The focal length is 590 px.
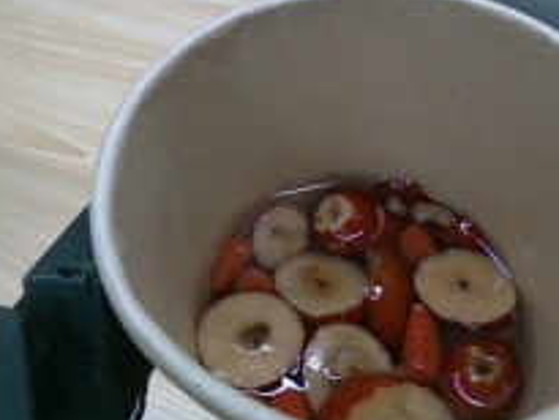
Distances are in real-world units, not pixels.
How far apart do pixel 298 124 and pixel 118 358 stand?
60 mm

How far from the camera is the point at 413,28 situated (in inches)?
3.88

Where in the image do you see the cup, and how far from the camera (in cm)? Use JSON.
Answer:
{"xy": [385, 99], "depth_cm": 11.6}

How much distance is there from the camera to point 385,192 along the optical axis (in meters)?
0.13

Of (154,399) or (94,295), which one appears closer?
(94,295)

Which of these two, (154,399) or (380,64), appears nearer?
(380,64)

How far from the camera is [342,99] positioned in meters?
0.12

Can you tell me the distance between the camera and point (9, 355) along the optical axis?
6.3 centimetres

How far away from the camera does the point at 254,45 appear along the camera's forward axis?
0.10 meters

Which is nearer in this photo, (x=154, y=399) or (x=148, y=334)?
(x=148, y=334)

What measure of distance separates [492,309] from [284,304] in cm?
3.6

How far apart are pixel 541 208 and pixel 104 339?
7.0 centimetres

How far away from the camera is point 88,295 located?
0.07 metres

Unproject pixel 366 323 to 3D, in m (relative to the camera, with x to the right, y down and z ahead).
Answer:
(0.015, 0.020, 0.104)

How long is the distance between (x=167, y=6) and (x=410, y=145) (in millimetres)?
316

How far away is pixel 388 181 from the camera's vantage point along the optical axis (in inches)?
5.30

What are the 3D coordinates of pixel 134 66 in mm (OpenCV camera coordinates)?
(-85, -85, 350)

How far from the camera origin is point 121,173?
0.08 m
